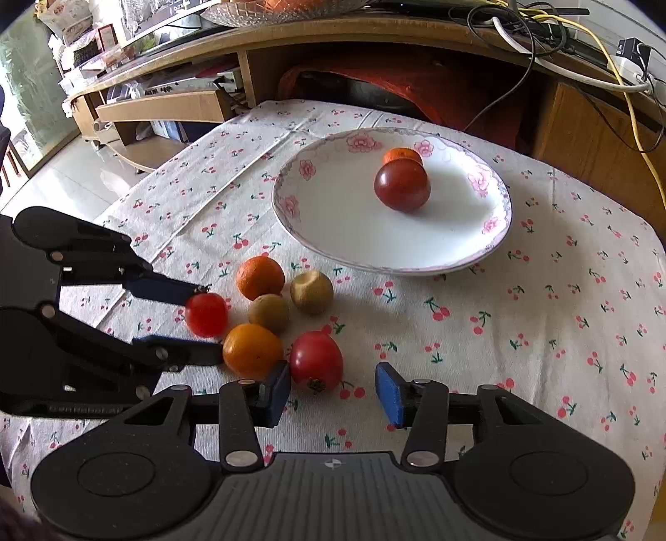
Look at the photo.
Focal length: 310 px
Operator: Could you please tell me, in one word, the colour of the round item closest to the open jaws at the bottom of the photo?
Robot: Red
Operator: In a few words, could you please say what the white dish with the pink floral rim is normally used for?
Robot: Serving or holding food
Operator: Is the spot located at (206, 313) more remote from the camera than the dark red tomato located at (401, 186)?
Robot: Nope.
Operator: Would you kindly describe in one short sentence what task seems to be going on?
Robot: Robot grippers seem to be moving small round produce from the cloth onto a plate.
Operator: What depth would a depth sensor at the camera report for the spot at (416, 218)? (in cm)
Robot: The distance from the camera to the spot at (416, 218) is 23.0 cm.
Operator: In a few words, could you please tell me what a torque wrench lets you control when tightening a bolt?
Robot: The amount of torque applied
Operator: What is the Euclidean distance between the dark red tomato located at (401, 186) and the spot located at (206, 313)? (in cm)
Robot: As the crow flies, the dark red tomato located at (401, 186) to the spot located at (206, 313) is 15.9 cm.
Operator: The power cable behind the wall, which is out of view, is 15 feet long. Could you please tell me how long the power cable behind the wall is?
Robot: 15 feet
